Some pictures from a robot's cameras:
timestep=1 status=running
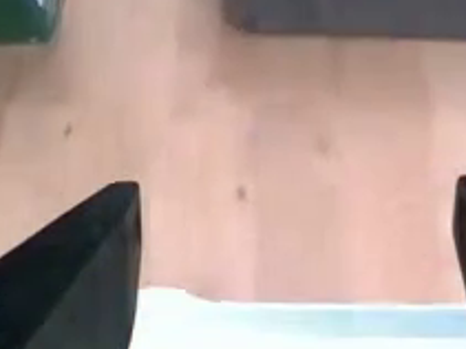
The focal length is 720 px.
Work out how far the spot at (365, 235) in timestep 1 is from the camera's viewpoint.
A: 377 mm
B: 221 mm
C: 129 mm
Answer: A
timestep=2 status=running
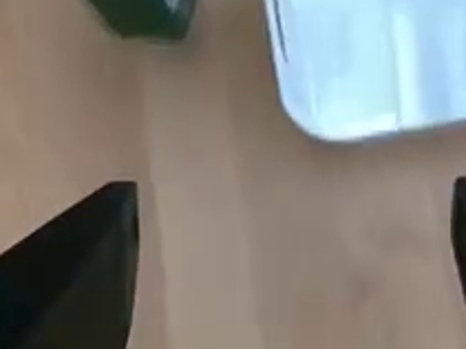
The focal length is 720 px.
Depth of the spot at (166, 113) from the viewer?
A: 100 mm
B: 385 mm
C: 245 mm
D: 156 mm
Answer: B
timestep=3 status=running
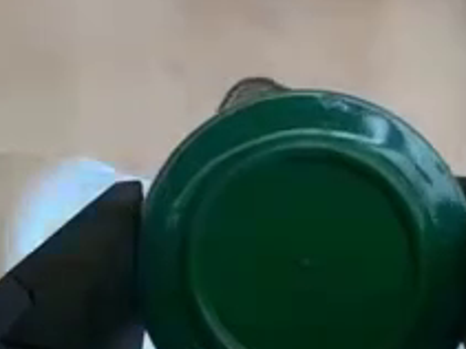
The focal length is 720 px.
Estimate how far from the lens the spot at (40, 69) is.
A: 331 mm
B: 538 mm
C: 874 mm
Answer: A
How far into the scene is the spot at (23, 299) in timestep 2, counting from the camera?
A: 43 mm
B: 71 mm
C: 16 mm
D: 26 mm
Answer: B
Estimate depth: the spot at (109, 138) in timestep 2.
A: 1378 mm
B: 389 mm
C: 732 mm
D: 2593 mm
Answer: B
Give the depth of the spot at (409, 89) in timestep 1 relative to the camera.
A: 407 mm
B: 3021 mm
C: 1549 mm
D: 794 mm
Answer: A
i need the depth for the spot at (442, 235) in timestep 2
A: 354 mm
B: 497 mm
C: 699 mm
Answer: A
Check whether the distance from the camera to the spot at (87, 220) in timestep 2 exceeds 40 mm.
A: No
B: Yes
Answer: B
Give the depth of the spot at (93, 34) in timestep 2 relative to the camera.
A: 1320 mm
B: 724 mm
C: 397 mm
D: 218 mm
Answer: C
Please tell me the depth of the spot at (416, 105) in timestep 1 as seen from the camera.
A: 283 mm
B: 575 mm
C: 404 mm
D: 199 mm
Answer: C
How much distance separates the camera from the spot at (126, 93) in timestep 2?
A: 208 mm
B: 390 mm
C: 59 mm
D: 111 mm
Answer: B
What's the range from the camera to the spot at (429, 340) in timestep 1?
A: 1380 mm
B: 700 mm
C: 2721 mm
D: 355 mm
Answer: D
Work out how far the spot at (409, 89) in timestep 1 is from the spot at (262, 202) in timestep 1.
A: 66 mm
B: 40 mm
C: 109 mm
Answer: C
